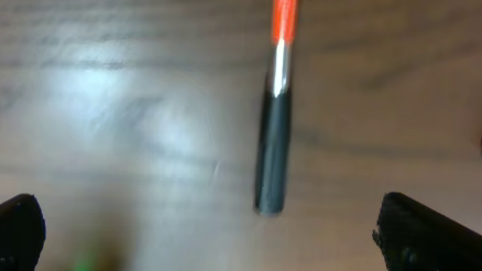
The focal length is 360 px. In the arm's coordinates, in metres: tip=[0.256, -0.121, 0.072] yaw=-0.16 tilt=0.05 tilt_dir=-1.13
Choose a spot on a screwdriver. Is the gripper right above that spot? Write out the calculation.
Screwdriver: pixel (274, 139)
Going straight down, the gripper lands at: (199, 81)
Gap right in the picture ~ 0.037 m
Gap up in the picture ~ -0.027 m
Picture right, in the arm's axes = (cos(yaw), sin(yaw)) = (cos(-0.16), sin(-0.16)) = (0.987, -0.159)
Picture up, in the arm's axes = (-sin(yaw), cos(yaw)) = (0.159, 0.987)
Move = gap right * picture right + gap up * picture up = 0.037 * (0.987, -0.159) + (-0.027) * (0.159, 0.987) = (0.032, -0.033) m
Target = tip + move = (0.256, -0.121) + (0.032, -0.033) = (0.288, -0.154) m
Length of the move = sqrt(0.032**2 + (-0.033)**2) = 0.046 m
Lined up (within 0.02 m)? 0.046 >= 0.02, so no
